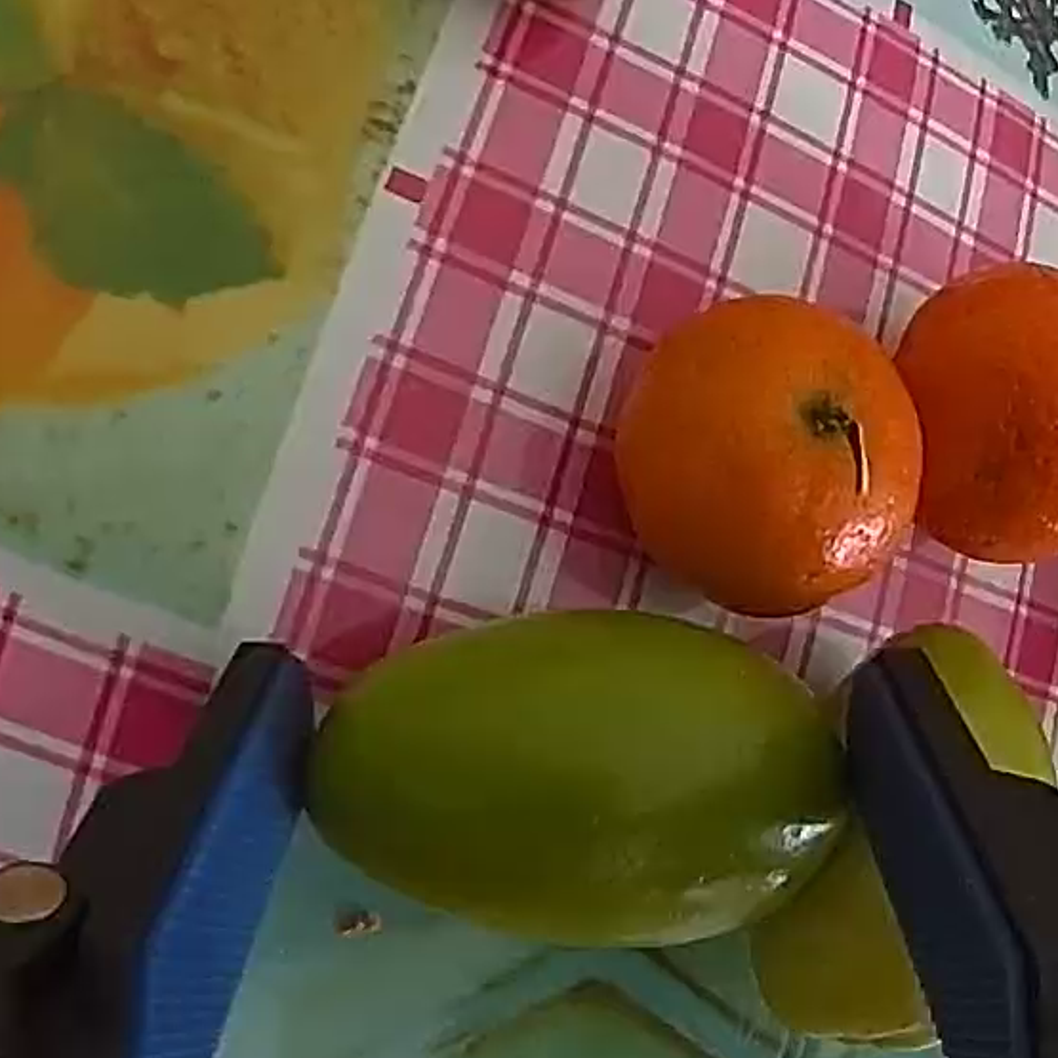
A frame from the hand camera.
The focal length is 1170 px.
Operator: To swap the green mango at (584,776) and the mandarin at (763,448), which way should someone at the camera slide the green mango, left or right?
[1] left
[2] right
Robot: 2
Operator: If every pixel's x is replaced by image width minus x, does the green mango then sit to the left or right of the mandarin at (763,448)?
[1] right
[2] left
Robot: 1
